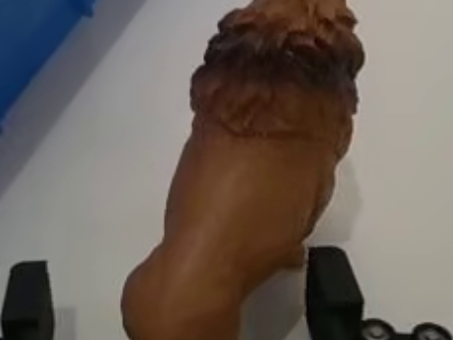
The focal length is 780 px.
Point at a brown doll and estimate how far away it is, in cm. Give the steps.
Pixel: (271, 87)
Edges: (171, 189), (308, 233)
Size in pixels = √((308 - 171)² + (233 - 189)²) = 144 px
Actual size ≈ 2.8 cm
Depth = focal length × actual size / size in pixels = 780 × 2.8 / 144 = 15.2 cm
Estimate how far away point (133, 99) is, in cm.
22.1
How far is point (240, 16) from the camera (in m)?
0.15
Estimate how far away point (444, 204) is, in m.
0.19
